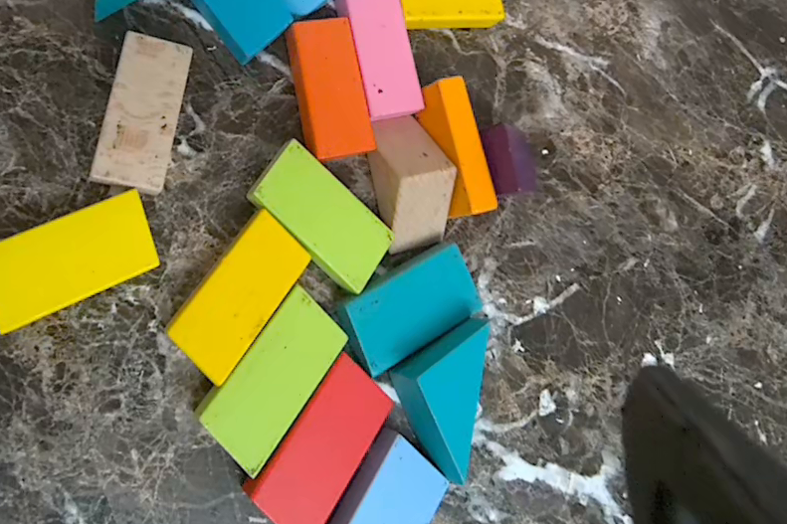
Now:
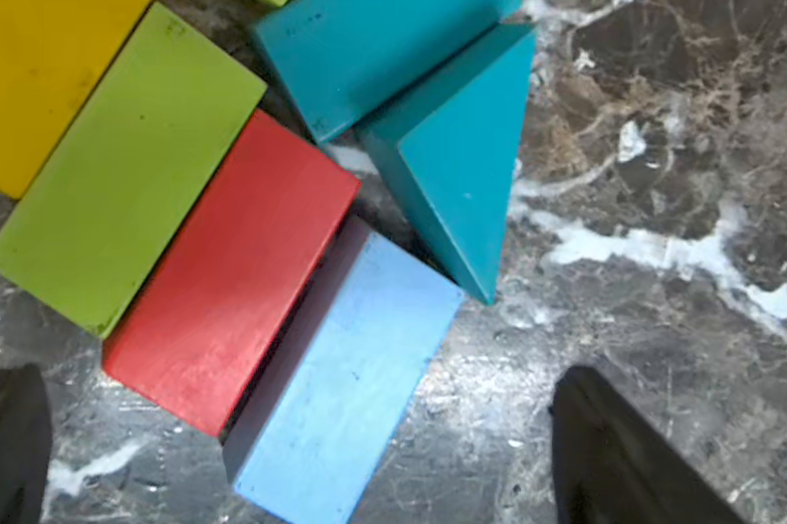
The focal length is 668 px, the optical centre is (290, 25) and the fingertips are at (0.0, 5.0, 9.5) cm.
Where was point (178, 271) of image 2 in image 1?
[295, 442]
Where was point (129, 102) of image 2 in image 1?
[280, 338]
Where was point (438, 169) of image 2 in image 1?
[437, 397]
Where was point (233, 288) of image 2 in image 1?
[323, 457]
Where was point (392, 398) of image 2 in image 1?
out of view
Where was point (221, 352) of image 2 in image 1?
[313, 497]
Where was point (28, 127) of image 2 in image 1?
[229, 345]
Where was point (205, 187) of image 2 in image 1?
[313, 393]
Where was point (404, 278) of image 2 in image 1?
[414, 467]
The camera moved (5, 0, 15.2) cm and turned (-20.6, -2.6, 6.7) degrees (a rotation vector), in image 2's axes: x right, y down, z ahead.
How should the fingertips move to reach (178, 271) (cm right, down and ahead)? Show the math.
Match in image 1: (295, 442)
Lens distortion: small
With the camera's turn undone = (295, 442) rotated by (20.6, 2.6, -6.7) degrees = (352, 156)
Shift in x = 352 - 178 = 174 px
Pixels from centre = 352 - 290 = 62 px
Depth = (focal length × move right - pixels from centre × move ahead) / shift = (668 × 5 - 62 × 15.2) / 174 = (3340 - 942.4) / 174 = 2397.6 / 174 = 13.8 cm
Right of the camera ≈ -2.3 cm
Down from the camera ≈ 4.8 cm
From the fingertips = (right, down, depth) - fingertips = (-2.3, 4.8, 13.8) - (0.0, 5.0, 9.5) = (-2.3, -0.2, 4.3) cm
Between the fingers? no
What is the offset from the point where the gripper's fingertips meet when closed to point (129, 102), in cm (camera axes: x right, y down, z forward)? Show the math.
Match in image 1: (280, 338)
Lens distortion: small
With the camera's turn undone = (280, 338) rotated by (20.6, 2.6, -6.7) degrees = (330, 76)
Shift in x = 330 - 129 = 201 px
Pixels from centre = 330 - 290 = 40 px
Depth = (focal length × move right - pixels from centre × move ahead) / shift = (668 × 5 - 40 × 15.2) / 201 = (3340 - 608) / 201 = 2732 / 201 = 13.6 cm
Right of the camera = (x - centre x) × depth / focal length = (129 - 290) × 13.6 / 668 = -3.3 cm
Down from the camera = (y - centre y) × depth / focal length = (102 - 25) × 13.6 / 668 = 1.6 cm
From the fingertips = (right, down, depth) - fingertips = (-3.3, 1.6, 13.6) - (0.0, 5.0, 9.5) = (-3.3, -3.4, 4.1) cm
Between the fingers? no
